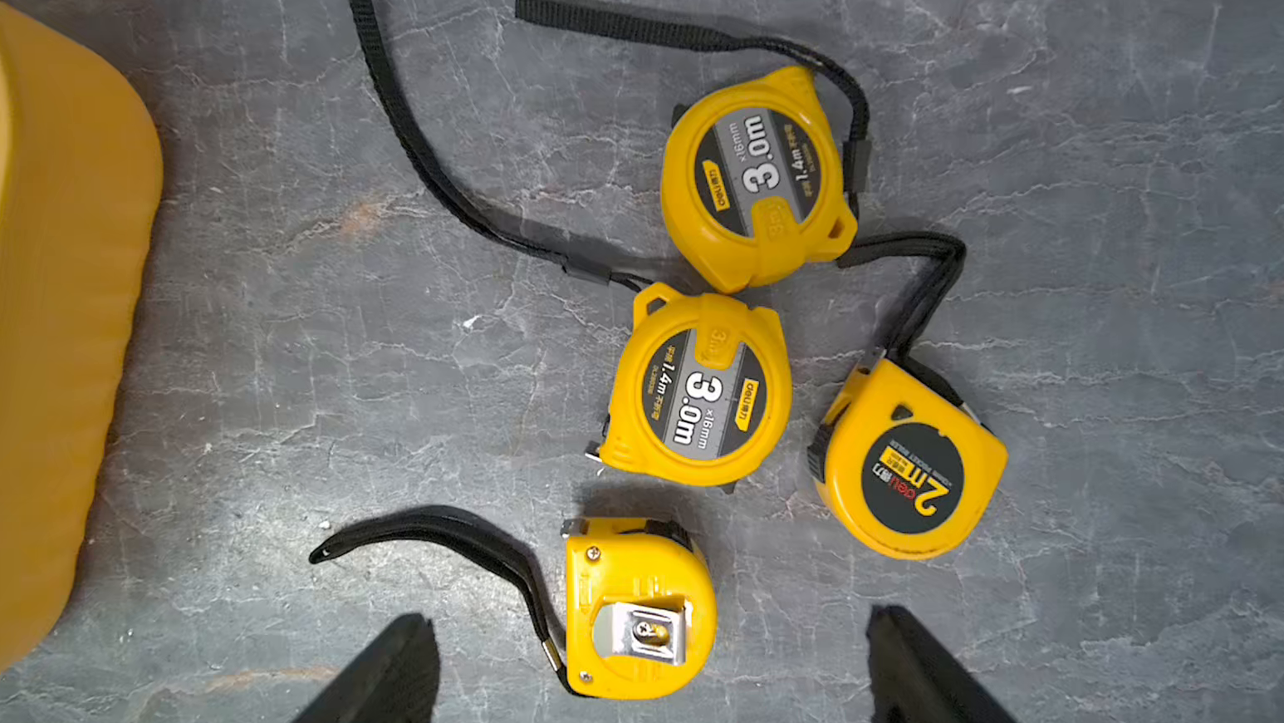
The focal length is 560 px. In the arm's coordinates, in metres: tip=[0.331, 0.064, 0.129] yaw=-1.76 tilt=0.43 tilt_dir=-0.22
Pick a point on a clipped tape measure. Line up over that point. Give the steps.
Clipped tape measure: pixel (699, 405)
Spot straight below the gripper: (646, 467)
Error right in the picture ≈ 0.017 m
Error up in the picture ≈ 0.028 m
Picture right, in the arm's axes = (cos(yaw), sin(yaw)) = (cos(-1.76), sin(-1.76)) = (-0.188, -0.982)
Picture up, in the arm's axes = (-sin(yaw), cos(yaw)) = (0.982, -0.188)
Move = error right · picture right + error up · picture up = 0.017 · (-0.188, -0.982) + 0.028 · (0.982, -0.188) = (0.024, -0.022) m
Goal = tip + move = (0.331, 0.064) + (0.024, -0.022) = (0.355, 0.042) m
Length of the move = √(0.024² + (-0.022)²) = 0.033 m
Lined up already (within 0.02 m)? 0.033 ≥ 0.02, so no
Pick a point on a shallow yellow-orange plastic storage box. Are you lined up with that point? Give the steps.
Shallow yellow-orange plastic storage box: pixel (7, 132)
Spot straight below the gripper: (646, 467)
Error right in the picture ≈ -0.173 m
Error up in the picture ≈ 0.099 m
Picture right, in the arm's axes = (cos(yaw), sin(yaw)) = (cos(-1.76), sin(-1.76)) = (-0.188, -0.982)
Picture up, in the arm's axes = (-sin(yaw), cos(yaw)) = (0.982, -0.188)
Move = error right · picture right + error up · picture up = -0.173 · (-0.188, -0.982) + 0.099 · (0.982, -0.188) = (0.130, 0.151) m
Goal = tip + move = (0.331, 0.064) + (0.130, 0.151) = (0.461, 0.215) m
Length of the move = √(0.130² + 0.151²) = 0.199 m
Lined up (within 0.02 m)? 0.199 ≥ 0.02, so no
